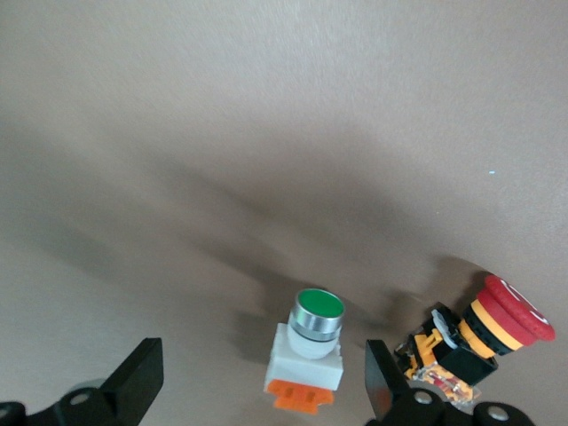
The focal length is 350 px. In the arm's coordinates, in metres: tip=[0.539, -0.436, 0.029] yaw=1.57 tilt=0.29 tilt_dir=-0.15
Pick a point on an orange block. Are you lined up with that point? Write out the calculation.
Orange block: pixel (303, 398)
Going straight down, the gripper lands at: (271, 299)
Offset right in the picture ≈ 0.018 m
Offset up in the picture ≈ -0.045 m
Picture right, in the arm's axes = (cos(yaw), sin(yaw)) = (cos(1.57), sin(1.57)) = (0.001, 1.000)
Picture up, in the arm's axes = (-sin(yaw), cos(yaw)) = (-1.000, 0.001)
Move = offset right × picture right + offset up × picture up = 0.018 × (0.001, 1.000) + (-0.045) × (-1.000, 0.001) = (0.045, 0.018) m
Goal = tip + move = (0.539, -0.436) + (0.045, 0.018) = (0.584, -0.418) m
Length of the move = √(0.045² + 0.018²) = 0.048 m
Lined up (within 0.02 m)? 0.048 ≥ 0.02, so no
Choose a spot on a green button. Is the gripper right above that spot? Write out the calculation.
Green button: pixel (318, 302)
Going straight down, the gripper lands at: (271, 299)
Offset right in the picture ≈ 0.026 m
Offset up in the picture ≈ 0.007 m
Picture right, in the arm's axes = (cos(yaw), sin(yaw)) = (cos(1.57), sin(1.57)) = (0.001, 1.000)
Picture up, in the arm's axes = (-sin(yaw), cos(yaw)) = (-1.000, 0.001)
Move = offset right × picture right + offset up × picture up = 0.026 × (0.001, 1.000) + 0.007 × (-1.000, 0.001) = (-0.007, 0.026) m
Goal = tip + move = (0.539, -0.436) + (-0.007, 0.026) = (0.532, -0.410) m
Length of the move = √((-0.007)² + 0.026²) = 0.027 m
Lined up (within 0.02 m)? 0.027 ≥ 0.02, so no
